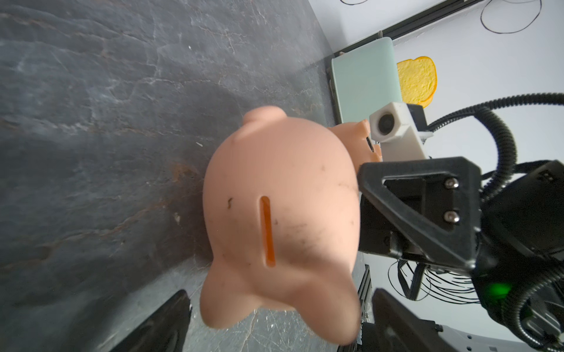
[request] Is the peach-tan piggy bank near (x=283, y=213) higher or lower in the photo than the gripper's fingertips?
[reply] higher
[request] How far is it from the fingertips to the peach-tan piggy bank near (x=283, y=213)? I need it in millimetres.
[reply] 36
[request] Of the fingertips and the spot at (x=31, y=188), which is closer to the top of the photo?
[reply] the spot at (x=31, y=188)
